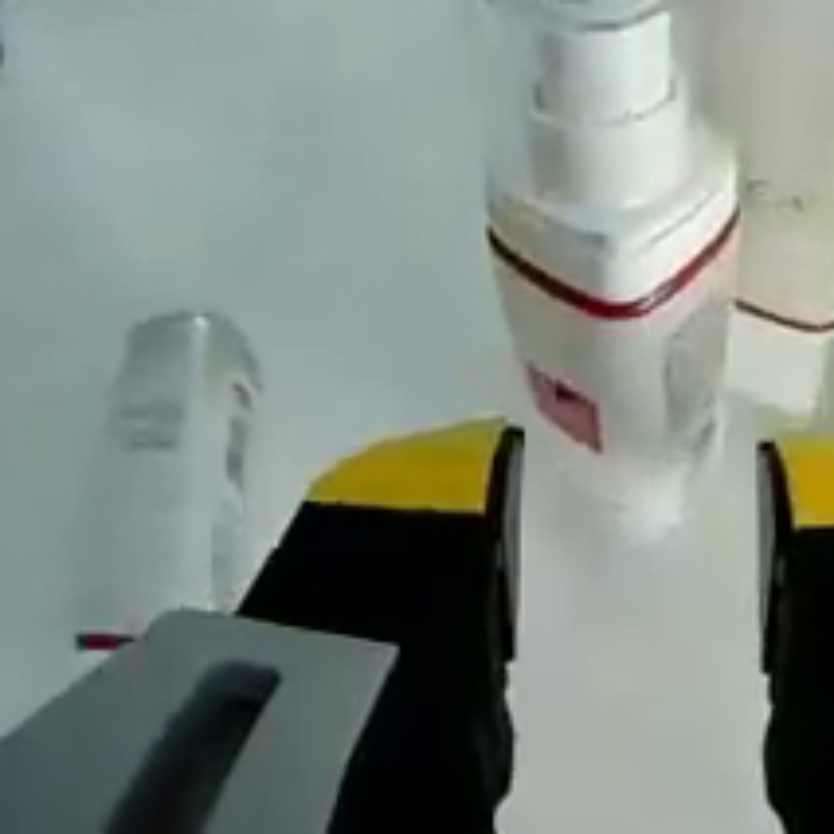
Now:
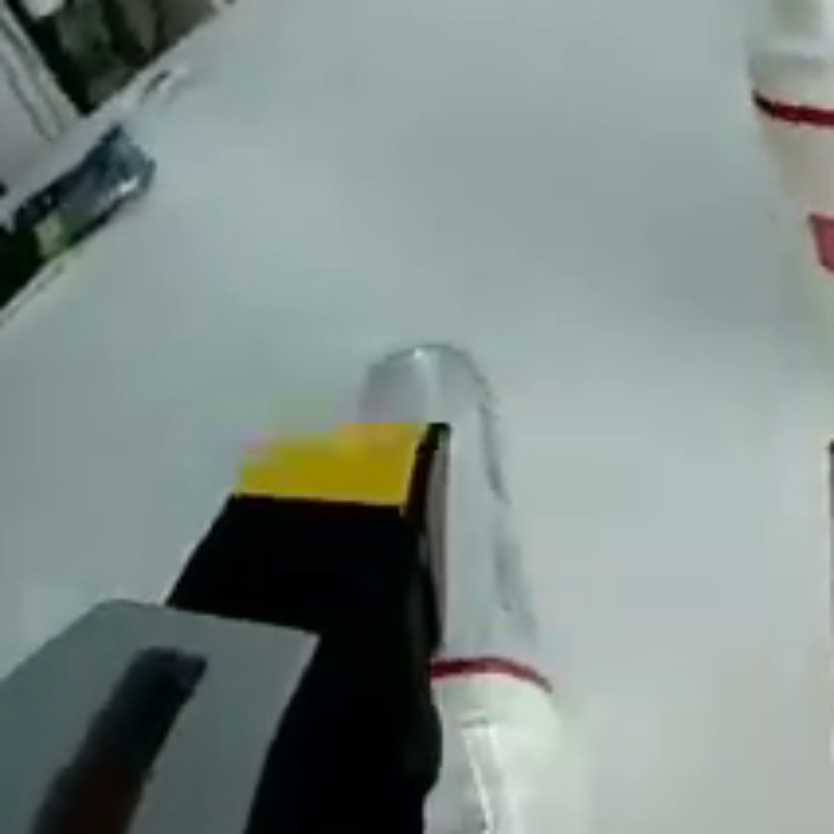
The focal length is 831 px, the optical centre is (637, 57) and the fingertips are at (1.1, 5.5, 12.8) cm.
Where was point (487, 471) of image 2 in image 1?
[228, 457]
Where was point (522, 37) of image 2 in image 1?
[384, 17]
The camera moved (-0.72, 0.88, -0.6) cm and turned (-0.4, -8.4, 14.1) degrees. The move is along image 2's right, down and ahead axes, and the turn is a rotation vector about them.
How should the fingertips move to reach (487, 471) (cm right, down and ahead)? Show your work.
In image 1: (228, 457)
Lens distortion: too large to triangulate
Depth ≈ 17.1 cm
Right of the camera ≈ -3.4 cm
Down from the camera ≈ 9.5 cm
From the fingertips = (right, down, depth) - fingertips = (-3.4, 9.5, 17.1) - (1.1, 5.5, 12.8) = (-4.5, 4.0, 4.3) cm
Would closing now pinch that exact spot? no
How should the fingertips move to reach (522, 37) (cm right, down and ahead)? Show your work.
In image 1: (384, 17)
Lens distortion: too large to triangulate
Depth ≈ 35.2 cm
Right of the camera = (x - centre x) * depth / focal length = (522 - 637) * 35.2 / 831 = -4.9 cm
Down from the camera = (y - centre y) * depth / focal length = (37 - 57) * 35.2 / 831 = -0.8 cm
From the fingertips = (right, down, depth) - fingertips = (-4.9, -0.8, 35.2) - (1.1, 5.5, 12.8) = (-6.0, -6.3, 22.4) cm
Would closing now pinch that exact spot? no
